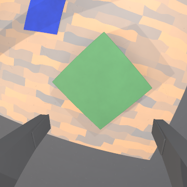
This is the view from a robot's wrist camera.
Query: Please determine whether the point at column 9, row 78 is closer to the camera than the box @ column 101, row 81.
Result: no
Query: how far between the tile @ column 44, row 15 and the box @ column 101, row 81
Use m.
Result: approximately 0.232 m
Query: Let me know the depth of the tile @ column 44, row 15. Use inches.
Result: approximately 13.9 in
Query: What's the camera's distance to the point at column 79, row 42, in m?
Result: approximately 0.370 m
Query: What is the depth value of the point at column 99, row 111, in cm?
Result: approximately 34.7 cm
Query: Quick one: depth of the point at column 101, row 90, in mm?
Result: approximately 332 mm
